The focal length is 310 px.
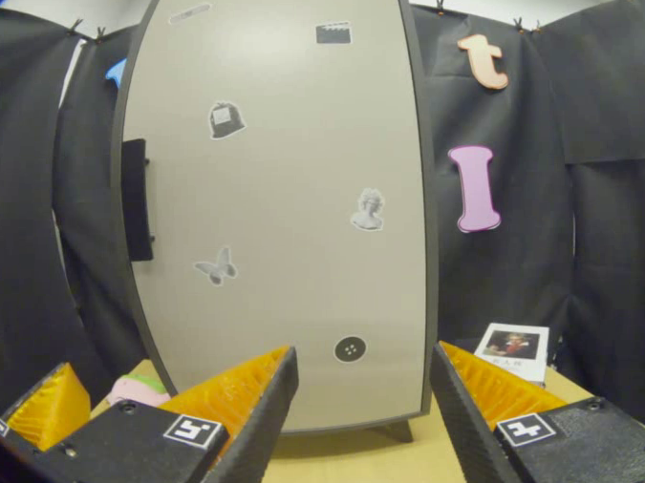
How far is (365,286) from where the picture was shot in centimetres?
32.7

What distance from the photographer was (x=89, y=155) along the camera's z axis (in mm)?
725

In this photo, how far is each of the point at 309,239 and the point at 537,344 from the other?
63.1cm

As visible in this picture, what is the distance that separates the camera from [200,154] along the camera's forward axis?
284 mm

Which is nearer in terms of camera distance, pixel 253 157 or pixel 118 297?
pixel 253 157

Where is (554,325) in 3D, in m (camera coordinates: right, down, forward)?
(0.954, 0.384, 0.992)

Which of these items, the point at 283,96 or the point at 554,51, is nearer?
the point at 283,96

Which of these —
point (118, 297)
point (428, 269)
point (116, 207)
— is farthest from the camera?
point (118, 297)

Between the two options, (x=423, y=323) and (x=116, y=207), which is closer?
(x=116, y=207)

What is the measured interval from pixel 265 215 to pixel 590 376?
1448mm

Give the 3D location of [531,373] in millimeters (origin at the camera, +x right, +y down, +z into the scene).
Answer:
(409, 295, 465)

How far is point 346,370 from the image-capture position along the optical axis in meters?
0.341

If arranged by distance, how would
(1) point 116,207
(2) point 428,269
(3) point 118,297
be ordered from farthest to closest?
(3) point 118,297 → (2) point 428,269 → (1) point 116,207

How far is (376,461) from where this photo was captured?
1.312ft

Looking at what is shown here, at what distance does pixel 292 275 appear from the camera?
0.314 meters

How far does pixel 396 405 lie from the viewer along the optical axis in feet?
1.190

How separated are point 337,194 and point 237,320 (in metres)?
0.180

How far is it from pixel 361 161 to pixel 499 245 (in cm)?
88.2

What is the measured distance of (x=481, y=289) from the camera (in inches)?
38.49

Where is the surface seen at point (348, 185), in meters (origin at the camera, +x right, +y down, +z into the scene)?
(0.026, -0.064, 0.310)

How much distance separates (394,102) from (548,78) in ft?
3.969

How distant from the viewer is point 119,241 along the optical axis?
0.894 feet

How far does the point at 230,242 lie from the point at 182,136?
0.133m
